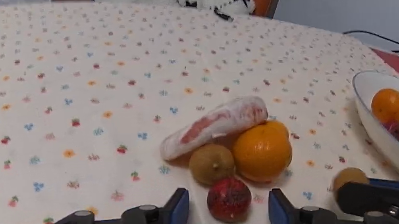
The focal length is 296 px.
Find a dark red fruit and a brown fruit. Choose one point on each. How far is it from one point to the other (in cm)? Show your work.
Dark red fruit: pixel (229, 200), depth: about 16.0 cm
Brown fruit: pixel (211, 164), depth: about 17.4 cm
Offset across the image: about 2.1 cm
Depth offset = 17.4 - 16.0 = 1.4 cm
Total distance = sqrt(offset across the image^2 + depth offset^2) = sqrt(2.1^2 + 1.4^2) = 2.5 cm
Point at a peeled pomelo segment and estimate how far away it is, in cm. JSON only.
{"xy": [215, 125], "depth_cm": 18.0}
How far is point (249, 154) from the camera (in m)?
0.183
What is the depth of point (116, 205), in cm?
15.7
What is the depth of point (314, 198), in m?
0.199
